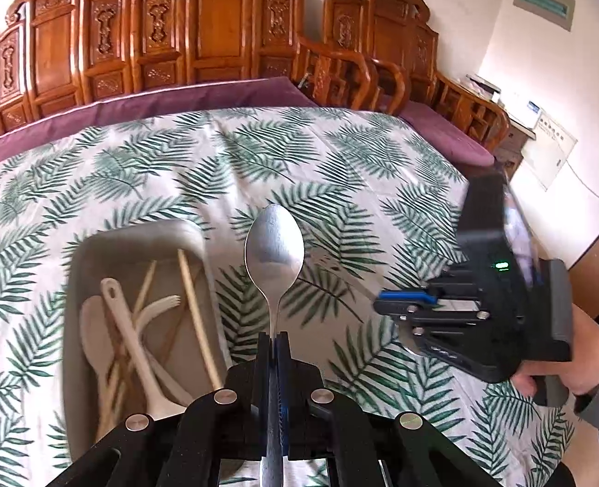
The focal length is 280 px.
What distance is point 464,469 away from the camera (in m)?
0.04

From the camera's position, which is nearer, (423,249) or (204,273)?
(204,273)

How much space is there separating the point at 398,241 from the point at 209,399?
0.32 meters

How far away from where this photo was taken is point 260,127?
49.0cm

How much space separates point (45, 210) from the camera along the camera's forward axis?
27.5 centimetres

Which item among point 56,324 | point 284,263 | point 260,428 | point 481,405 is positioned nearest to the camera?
point 260,428

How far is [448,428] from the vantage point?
19.7 centimetres

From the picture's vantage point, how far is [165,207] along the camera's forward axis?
12.33 inches

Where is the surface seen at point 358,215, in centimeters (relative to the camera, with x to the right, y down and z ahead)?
(7.7, -3.7, 36.4)

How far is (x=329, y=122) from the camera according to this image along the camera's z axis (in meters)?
0.56

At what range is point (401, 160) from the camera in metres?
0.51

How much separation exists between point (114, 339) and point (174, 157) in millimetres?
292

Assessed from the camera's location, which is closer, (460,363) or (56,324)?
(460,363)

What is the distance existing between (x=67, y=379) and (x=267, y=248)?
16.4cm

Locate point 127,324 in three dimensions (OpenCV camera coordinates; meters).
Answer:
(-0.136, 0.063, 0.189)

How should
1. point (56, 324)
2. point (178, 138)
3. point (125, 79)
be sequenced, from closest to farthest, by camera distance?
point (56, 324) < point (178, 138) < point (125, 79)

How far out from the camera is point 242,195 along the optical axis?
0.34 meters

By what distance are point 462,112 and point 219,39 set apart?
1168 millimetres

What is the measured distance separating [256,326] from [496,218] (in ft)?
0.66

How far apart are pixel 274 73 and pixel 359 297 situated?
44.27 inches

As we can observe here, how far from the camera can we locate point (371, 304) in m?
0.28

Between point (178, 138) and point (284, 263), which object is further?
point (178, 138)

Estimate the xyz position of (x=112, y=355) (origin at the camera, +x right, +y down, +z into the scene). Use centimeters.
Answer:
(-14.7, 8.7, 17.5)
